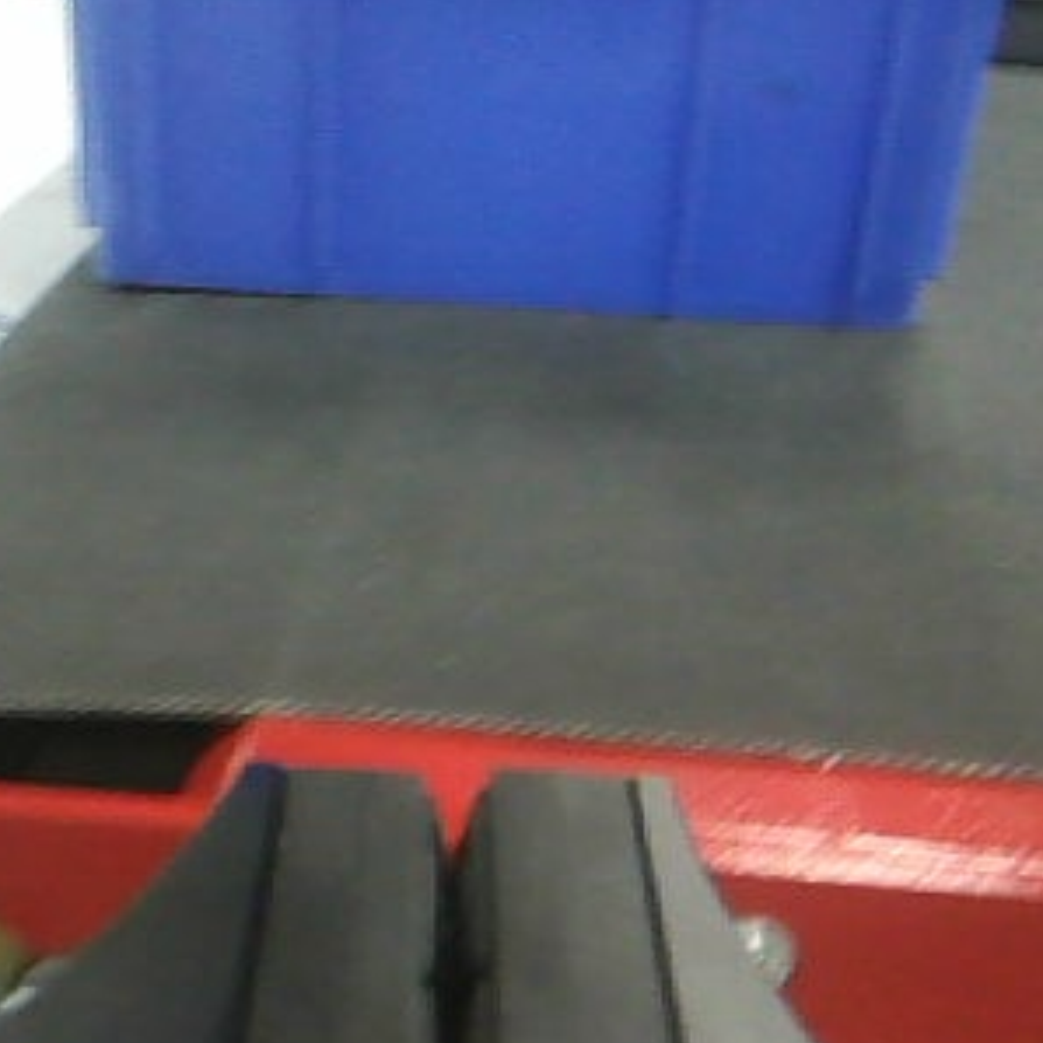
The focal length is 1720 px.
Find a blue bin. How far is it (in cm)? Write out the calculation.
Pixel: (607, 43)
Edges: (77, 12), (986, 66)
Span in the image = √((986 - 77)² + (66 - 12)²) = 911 px
True span ≈ 32.1 cm
Depth = focal length · true span / span in the image = 1720 · 32.1 / 911 = 60.6 cm
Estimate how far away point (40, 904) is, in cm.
37.5
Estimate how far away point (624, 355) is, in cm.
61.3
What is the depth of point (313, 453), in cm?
52.8
